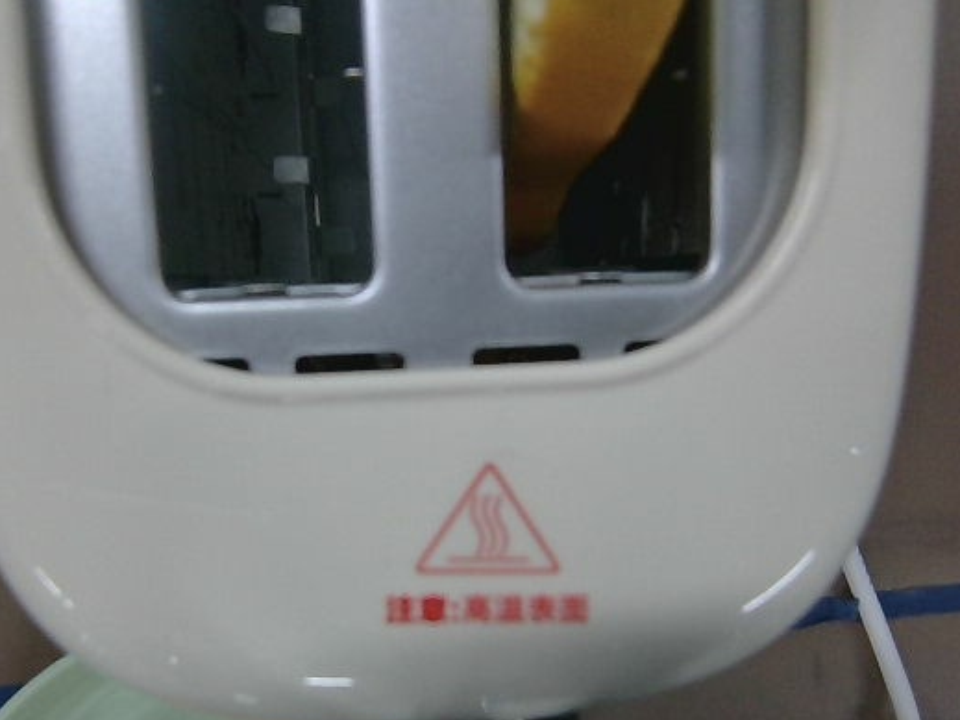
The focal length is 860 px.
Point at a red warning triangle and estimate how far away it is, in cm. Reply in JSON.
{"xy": [487, 533], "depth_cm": 10.6}
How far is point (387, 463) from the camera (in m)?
0.105
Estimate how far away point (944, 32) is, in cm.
25.7
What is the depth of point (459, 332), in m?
0.107
